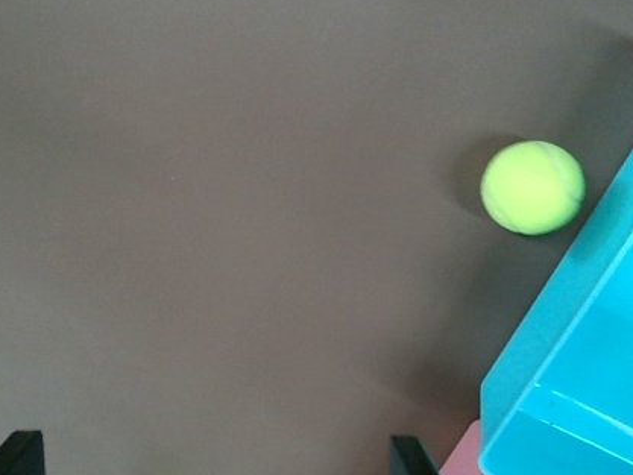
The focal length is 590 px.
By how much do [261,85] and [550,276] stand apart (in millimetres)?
279

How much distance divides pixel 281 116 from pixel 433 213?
14.7cm

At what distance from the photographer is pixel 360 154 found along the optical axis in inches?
18.99

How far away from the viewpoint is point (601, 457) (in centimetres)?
50.7

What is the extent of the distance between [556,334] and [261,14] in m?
0.32

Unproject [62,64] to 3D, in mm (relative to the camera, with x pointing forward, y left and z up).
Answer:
(495, 223, 152)

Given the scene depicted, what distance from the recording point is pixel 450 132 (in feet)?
1.54

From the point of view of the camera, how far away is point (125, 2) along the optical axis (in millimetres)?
473

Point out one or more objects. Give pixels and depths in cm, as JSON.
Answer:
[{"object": "blue bin", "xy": [621, 369], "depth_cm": 50.1}, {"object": "tennis ball", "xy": [532, 187], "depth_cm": 42.8}]

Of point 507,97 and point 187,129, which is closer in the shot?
point 507,97

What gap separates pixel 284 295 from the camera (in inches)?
20.71

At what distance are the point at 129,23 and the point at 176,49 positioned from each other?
0.05m

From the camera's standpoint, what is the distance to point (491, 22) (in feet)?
1.45

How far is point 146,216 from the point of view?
1.719ft

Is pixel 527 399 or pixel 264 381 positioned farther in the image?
pixel 264 381

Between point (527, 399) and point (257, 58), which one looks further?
point (527, 399)

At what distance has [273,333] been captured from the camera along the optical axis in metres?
0.54

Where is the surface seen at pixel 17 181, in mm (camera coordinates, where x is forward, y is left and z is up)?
(533, 284, 54)
